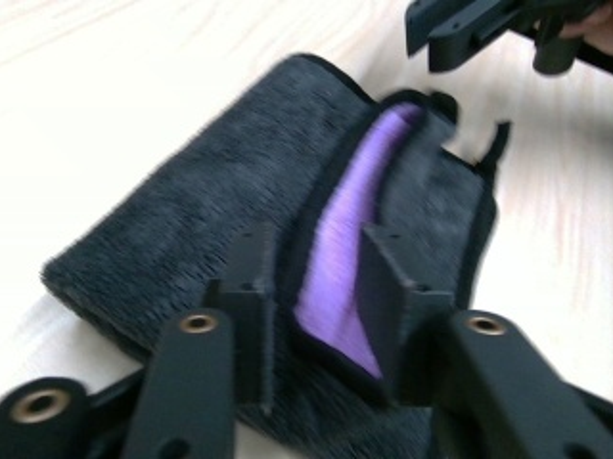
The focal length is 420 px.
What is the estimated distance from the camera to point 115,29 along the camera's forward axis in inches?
10.91

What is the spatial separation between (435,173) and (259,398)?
0.716ft

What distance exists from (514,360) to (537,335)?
0.171 metres

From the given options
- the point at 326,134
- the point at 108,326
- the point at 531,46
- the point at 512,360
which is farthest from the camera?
the point at 531,46

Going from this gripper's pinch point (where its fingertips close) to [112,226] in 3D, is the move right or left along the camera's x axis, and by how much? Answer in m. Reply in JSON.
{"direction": "left", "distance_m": 0.075}

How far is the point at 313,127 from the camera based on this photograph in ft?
0.731

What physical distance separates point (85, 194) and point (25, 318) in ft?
0.214

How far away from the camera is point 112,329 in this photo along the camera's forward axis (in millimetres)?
139

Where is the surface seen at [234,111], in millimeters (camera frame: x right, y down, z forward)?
(-37, -61, 214)

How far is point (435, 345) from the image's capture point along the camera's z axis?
0.077 meters

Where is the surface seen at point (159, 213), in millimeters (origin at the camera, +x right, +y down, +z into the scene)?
(-58, -6, 161)

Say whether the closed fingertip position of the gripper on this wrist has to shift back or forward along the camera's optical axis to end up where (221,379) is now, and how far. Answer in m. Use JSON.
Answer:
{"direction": "back", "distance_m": 0.058}

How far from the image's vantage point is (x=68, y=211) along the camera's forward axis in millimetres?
184

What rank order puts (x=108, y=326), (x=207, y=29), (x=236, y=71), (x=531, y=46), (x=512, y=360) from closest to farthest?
(x=512, y=360) < (x=108, y=326) < (x=236, y=71) < (x=207, y=29) < (x=531, y=46)

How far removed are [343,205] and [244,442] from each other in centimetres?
9.8

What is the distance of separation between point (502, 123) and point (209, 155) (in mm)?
232

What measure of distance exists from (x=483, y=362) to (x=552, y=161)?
0.298 metres

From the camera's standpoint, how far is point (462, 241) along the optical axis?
0.235 m

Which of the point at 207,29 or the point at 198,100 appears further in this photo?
the point at 207,29

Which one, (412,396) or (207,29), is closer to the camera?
(412,396)

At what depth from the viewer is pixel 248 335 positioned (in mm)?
75

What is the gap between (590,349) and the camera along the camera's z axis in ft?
0.704

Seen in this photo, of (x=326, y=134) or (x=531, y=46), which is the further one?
(x=531, y=46)

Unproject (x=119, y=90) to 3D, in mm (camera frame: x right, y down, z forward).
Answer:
(-112, -83, 241)

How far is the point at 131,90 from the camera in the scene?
0.243 metres

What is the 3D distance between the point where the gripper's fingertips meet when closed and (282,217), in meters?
0.070

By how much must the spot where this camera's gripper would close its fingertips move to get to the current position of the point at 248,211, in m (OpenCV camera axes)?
(-0.027, -0.015, 0.062)
